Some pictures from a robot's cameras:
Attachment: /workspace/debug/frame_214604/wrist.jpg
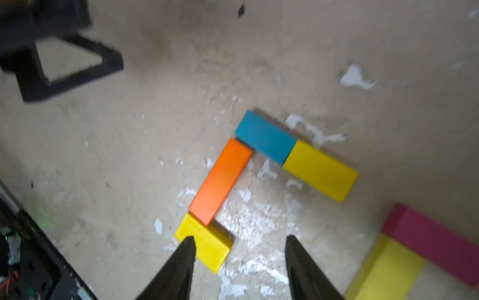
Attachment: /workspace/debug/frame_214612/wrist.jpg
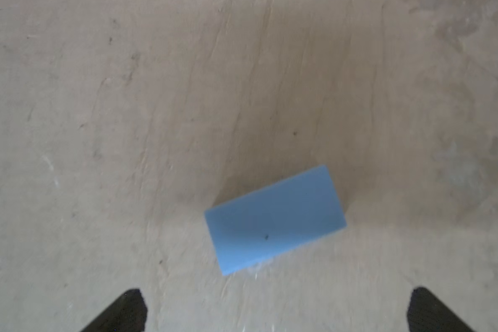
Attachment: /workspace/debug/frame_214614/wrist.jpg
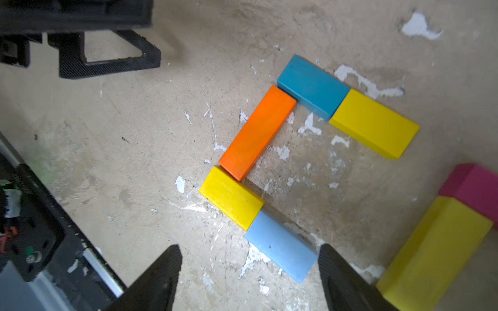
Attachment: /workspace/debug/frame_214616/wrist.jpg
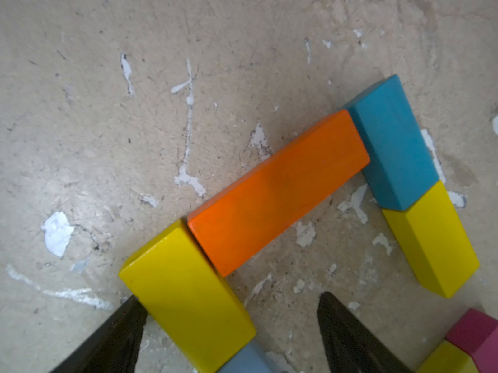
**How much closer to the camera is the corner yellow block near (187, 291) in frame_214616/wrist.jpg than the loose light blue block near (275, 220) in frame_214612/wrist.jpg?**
41 millimetres

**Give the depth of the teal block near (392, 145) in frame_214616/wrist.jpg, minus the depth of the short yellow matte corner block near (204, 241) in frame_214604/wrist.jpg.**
-74 millimetres

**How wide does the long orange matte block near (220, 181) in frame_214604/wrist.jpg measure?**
29 millimetres

